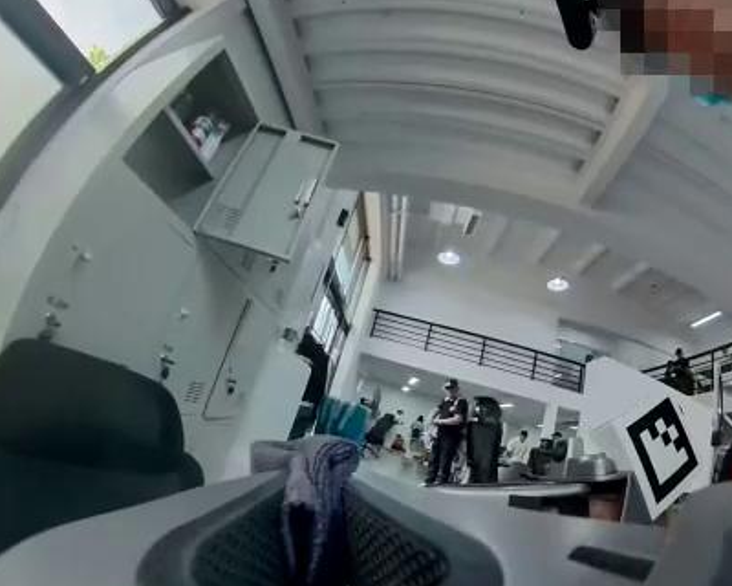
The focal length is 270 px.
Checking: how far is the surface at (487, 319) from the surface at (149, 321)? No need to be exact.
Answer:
759 cm
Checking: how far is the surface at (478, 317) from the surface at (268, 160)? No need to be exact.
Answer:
721 cm
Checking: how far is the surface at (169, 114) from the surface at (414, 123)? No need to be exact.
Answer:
174 cm
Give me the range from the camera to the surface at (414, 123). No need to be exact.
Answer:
187 cm
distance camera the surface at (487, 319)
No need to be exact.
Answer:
714 cm
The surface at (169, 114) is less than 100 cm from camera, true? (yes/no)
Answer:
yes
